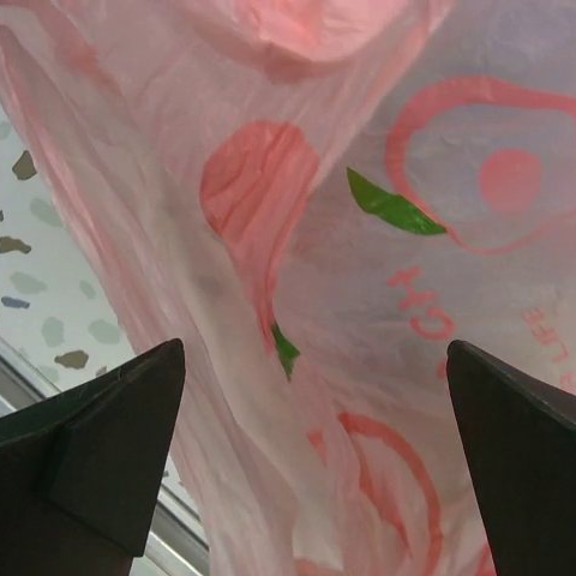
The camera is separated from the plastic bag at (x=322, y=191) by 20.1 cm.
